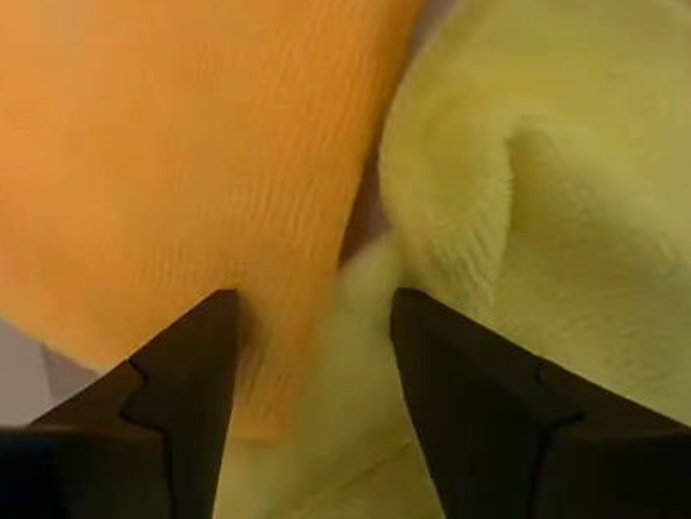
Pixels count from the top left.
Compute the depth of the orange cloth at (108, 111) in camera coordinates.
13.1 cm.
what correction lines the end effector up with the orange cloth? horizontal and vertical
4.9 cm to the left / 3.3 cm up.
